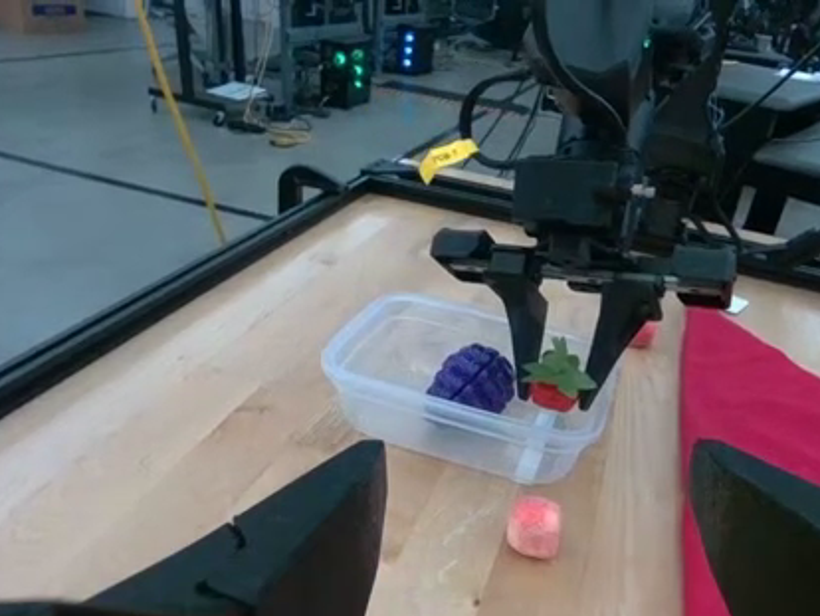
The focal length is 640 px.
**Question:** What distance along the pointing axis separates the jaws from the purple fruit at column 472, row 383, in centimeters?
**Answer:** Around 27.3 centimeters to go.

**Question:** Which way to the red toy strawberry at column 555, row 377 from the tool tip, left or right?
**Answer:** That's right.

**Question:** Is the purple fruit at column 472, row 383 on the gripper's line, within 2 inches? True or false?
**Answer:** false

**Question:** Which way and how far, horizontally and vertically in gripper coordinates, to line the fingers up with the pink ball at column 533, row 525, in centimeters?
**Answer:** In the gripper's frame, pointing the fingers straight at the pink ball at column 533, row 525 calls for a shift of 1.4 centimeters to the right and 13.3 centimeters down.

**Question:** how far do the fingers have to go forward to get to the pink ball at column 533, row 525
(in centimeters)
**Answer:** Looks like 18.1 centimeters.

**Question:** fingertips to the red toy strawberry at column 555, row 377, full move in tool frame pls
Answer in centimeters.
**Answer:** The gripper should go 2.9 centimeters to the right, 7.7 centimeters down and 24.3 centimeters forward.

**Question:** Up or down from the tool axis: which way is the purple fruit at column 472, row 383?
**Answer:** For pointing at the purple fruit at column 472, row 383, the required vertical shift in the gripper's own frame is down.

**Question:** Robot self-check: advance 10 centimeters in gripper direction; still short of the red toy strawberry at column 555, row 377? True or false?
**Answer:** true

